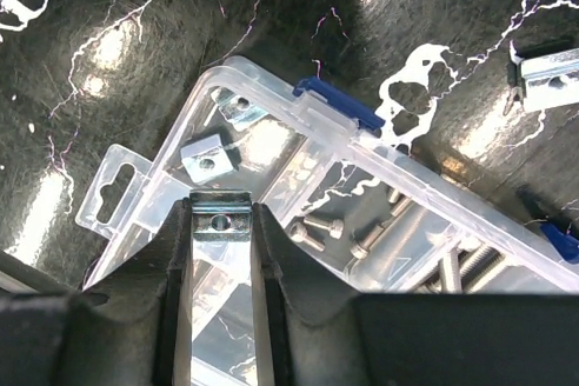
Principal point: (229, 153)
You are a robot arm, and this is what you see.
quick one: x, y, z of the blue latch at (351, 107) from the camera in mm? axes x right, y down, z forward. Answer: (37, -14, 138)
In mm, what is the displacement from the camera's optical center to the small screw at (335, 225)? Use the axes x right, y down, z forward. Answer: (45, 31, 196)
